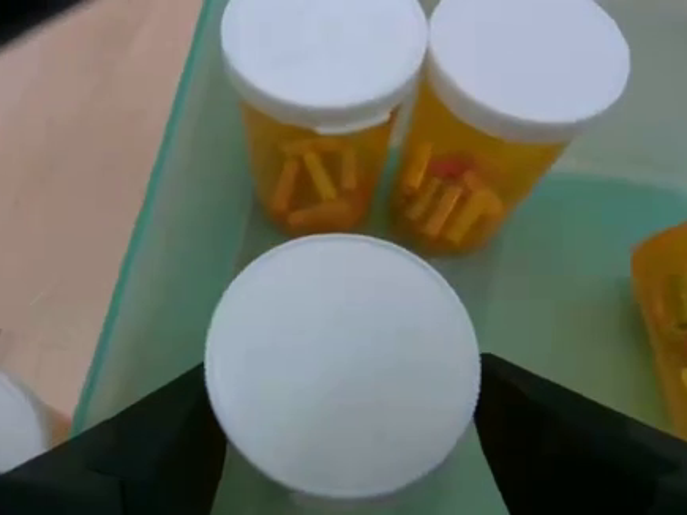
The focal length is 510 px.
1. Which horizontal direction in the image must a gripper holding the round white cap at 528,56 go to deliver it to the pill bottle at 324,56, left or right?
Left.
2. Reading the camera's view from left to right, is the gripper reached before the round white cap at 528,56?
Yes.
